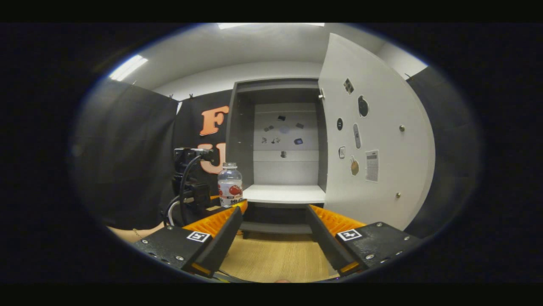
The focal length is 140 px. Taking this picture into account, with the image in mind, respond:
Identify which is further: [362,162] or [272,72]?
[272,72]

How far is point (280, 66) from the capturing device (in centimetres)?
145.4

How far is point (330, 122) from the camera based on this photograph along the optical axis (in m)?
0.41

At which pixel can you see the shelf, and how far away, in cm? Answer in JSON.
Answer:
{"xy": [284, 194], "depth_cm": 58.5}

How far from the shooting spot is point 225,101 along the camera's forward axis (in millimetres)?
1116

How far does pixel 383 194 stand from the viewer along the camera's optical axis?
0.13 m

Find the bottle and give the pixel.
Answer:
(229, 186)

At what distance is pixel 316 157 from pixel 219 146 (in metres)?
0.79

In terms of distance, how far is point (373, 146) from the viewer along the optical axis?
0.550 feet

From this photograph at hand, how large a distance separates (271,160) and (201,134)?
766 mm

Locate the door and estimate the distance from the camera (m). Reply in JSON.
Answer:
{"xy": [382, 140], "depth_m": 0.143}

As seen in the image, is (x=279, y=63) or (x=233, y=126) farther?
(x=279, y=63)

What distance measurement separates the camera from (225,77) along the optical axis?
4.763ft

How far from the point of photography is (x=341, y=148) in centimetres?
31.8

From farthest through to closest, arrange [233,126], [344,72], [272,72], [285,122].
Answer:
[272,72] → [285,122] → [233,126] → [344,72]

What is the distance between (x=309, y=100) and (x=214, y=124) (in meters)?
0.84

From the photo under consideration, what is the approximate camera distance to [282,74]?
4.752 feet

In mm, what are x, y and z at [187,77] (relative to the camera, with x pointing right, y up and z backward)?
(-1352, 1415, -1473)

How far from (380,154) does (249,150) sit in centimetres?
66.2

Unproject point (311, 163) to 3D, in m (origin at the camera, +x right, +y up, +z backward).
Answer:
(0.233, -0.048, -0.775)
